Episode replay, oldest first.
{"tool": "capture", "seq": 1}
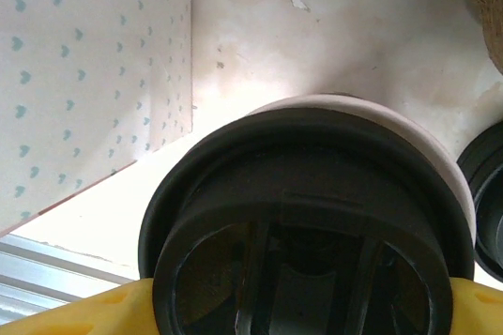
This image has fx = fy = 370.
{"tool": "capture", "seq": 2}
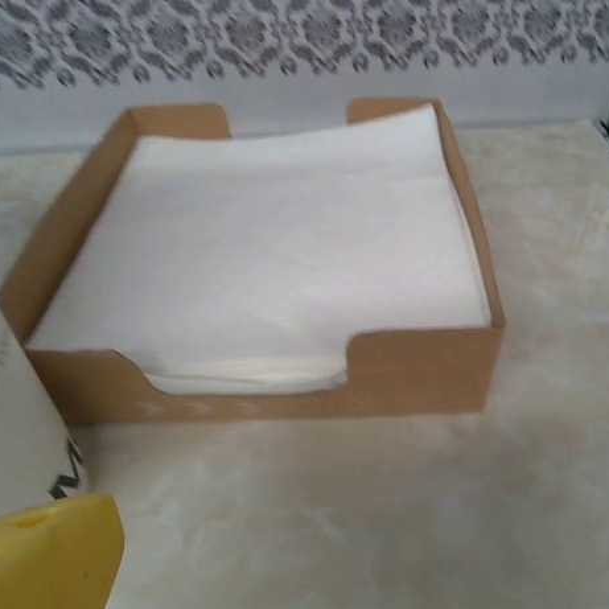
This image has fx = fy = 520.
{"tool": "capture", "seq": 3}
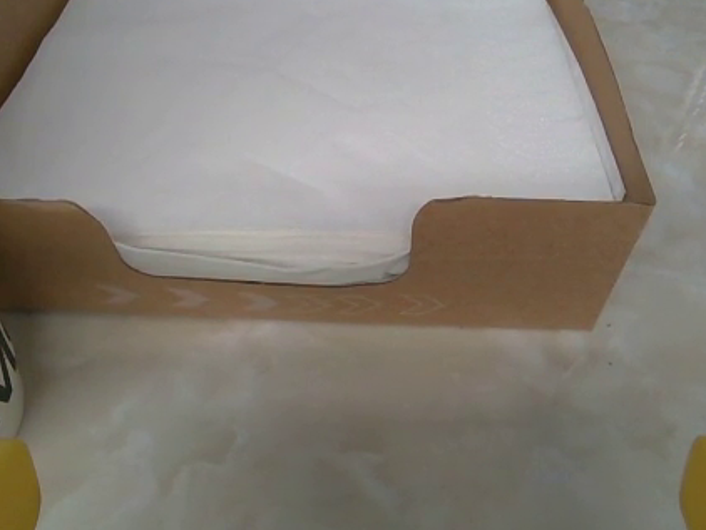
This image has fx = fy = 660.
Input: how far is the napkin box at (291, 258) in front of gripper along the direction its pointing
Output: Roughly 9.0 cm.
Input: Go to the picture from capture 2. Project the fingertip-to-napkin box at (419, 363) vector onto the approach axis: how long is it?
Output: The napkin box at (419, 363) is 11.4 cm ahead.
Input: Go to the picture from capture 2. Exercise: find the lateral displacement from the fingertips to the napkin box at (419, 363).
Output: 1.8 cm right, roughly.
